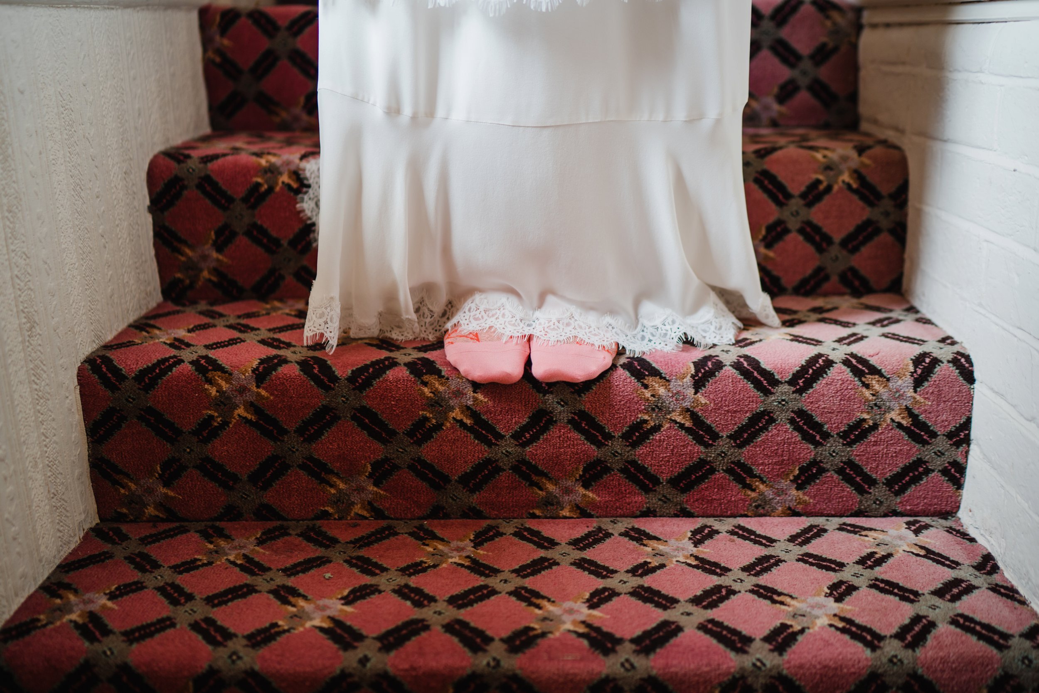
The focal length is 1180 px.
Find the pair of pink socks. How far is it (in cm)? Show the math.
Position in the image: (516, 352)
Edge pixels: (446, 352), (610, 363)
Size in the image = sqrt((610 - 446)^2 + (363 - 352)^2) = 164 px
Physical size: about 17.5 cm
Depth = focal length * physical size / size in the image = 1180 * 17.5 / 164 = 125.9 cm
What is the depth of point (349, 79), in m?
1.28
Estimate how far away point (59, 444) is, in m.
1.22
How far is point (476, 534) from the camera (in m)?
1.26
